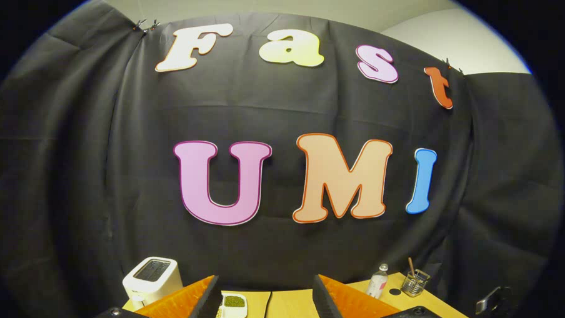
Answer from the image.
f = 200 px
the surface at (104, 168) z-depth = 0.50 meters
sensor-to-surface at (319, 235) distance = 0.60 meters
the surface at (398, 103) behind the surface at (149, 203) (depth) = 0.09 meters
